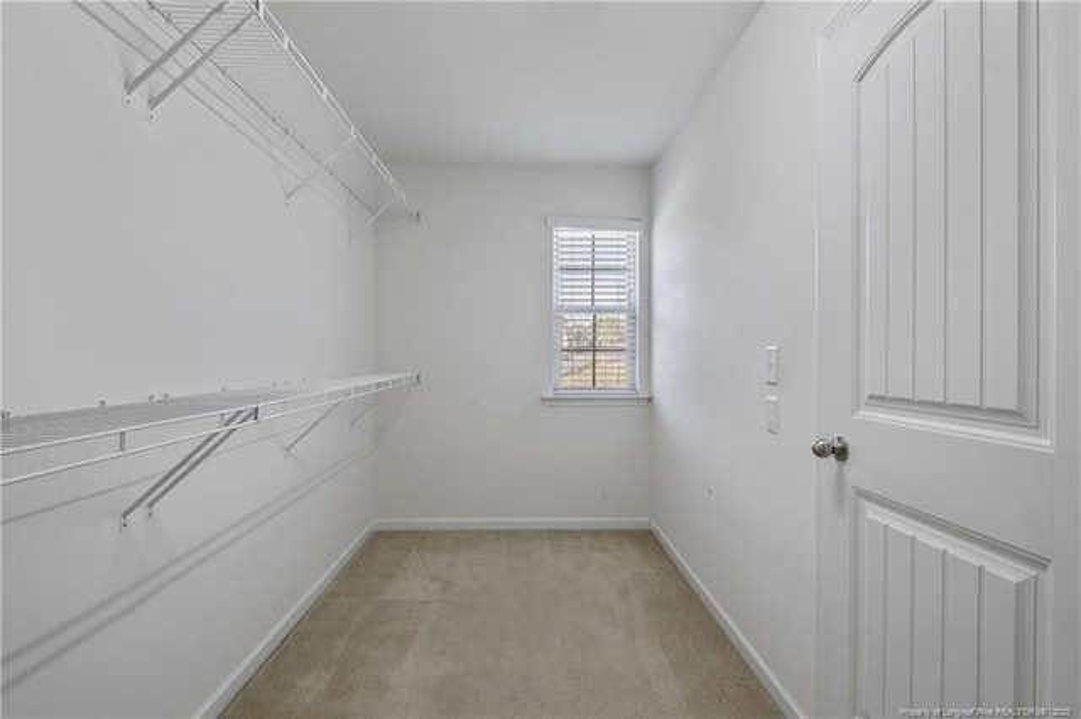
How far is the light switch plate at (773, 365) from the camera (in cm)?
173.2
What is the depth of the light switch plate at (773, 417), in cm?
173.9
